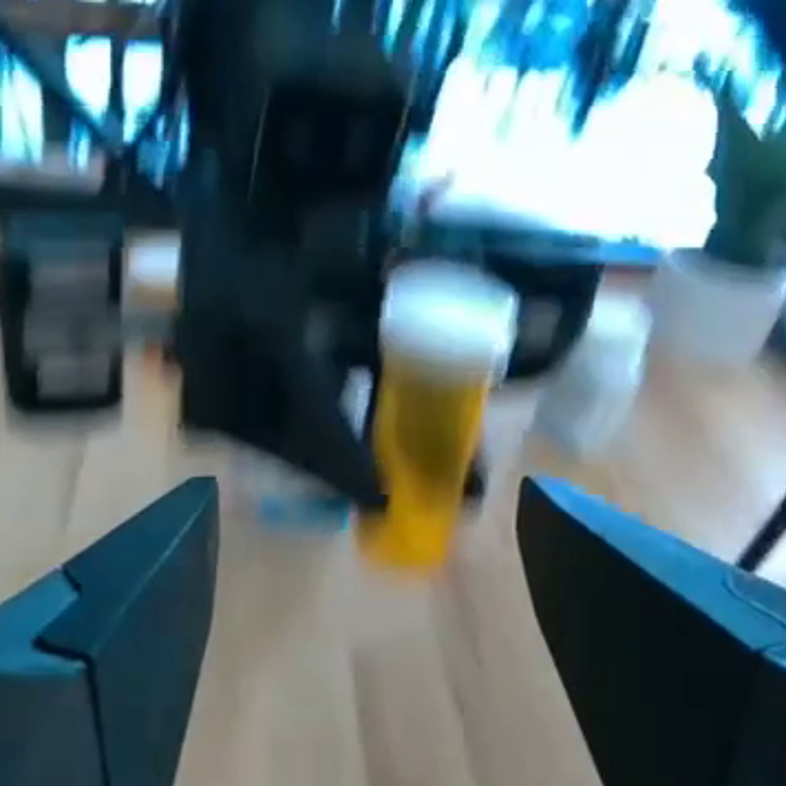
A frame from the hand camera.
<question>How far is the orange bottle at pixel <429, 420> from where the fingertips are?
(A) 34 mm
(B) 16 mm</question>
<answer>A</answer>
